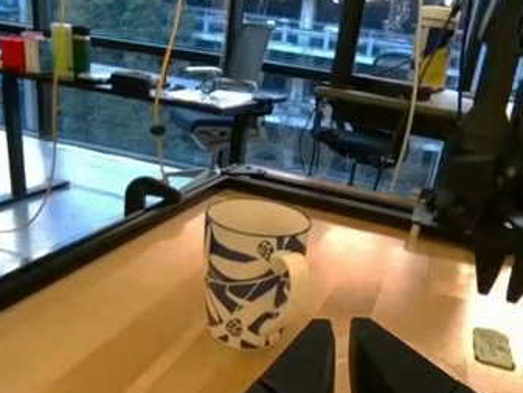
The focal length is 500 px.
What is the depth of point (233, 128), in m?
2.078
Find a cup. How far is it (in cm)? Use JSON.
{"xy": [256, 230], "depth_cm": 40.1}
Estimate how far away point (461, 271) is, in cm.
64.3
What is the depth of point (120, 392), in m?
0.348
